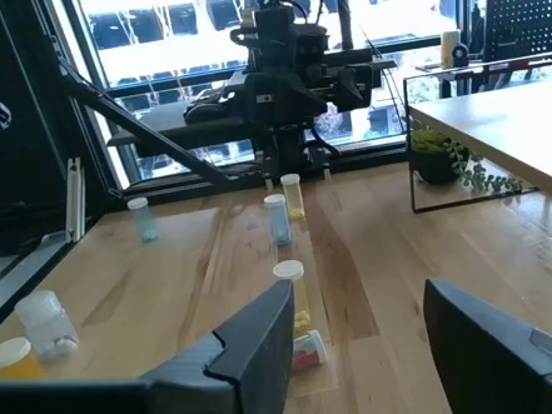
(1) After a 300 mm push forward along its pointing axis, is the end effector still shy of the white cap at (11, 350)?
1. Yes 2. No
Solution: 2.
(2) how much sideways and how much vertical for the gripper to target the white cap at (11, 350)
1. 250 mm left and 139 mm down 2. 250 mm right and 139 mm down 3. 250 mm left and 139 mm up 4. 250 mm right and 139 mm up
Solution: 1.
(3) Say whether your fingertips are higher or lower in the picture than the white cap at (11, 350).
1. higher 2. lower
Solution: 1.
